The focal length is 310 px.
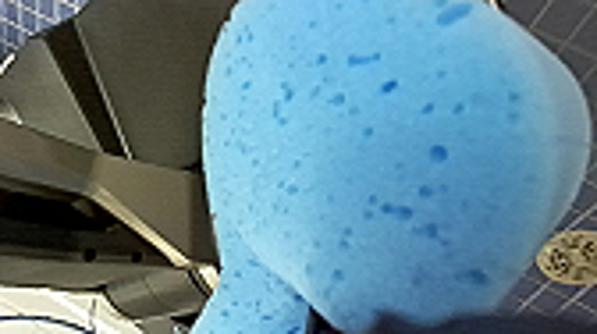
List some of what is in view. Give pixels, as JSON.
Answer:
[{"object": "floor", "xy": [559, 33]}]

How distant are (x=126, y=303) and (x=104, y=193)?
148 mm

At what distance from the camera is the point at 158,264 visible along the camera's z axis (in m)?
0.237

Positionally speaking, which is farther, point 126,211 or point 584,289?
point 584,289

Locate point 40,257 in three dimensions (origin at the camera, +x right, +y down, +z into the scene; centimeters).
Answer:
(-15.1, 5.3, 18.6)

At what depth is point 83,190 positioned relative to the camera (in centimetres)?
20.8

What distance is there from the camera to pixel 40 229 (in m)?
0.190

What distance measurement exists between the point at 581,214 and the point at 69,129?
31.33 inches

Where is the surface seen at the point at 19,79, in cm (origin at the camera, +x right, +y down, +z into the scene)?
(-35.1, -11.7, 39.9)

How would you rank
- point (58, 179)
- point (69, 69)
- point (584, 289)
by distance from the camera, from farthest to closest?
point (584, 289), point (69, 69), point (58, 179)

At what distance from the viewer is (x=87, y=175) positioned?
0.679 feet

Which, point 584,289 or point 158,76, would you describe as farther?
point 584,289

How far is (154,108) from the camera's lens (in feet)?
1.240

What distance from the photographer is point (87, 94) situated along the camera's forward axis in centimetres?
39.0

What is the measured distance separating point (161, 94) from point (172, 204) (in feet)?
0.599

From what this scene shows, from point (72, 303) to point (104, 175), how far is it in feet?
3.428

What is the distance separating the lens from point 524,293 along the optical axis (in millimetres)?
608

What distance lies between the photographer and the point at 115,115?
0.405 meters
